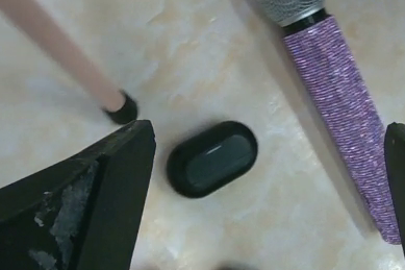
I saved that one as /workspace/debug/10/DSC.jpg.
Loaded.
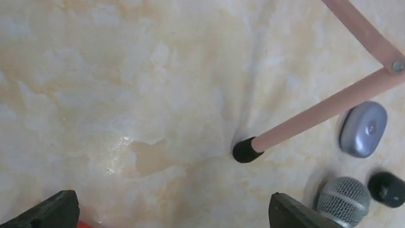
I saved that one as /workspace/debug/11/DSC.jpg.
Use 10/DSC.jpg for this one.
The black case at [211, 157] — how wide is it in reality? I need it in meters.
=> 0.039 m
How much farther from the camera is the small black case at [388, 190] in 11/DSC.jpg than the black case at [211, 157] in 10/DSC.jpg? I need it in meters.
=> 0.144 m
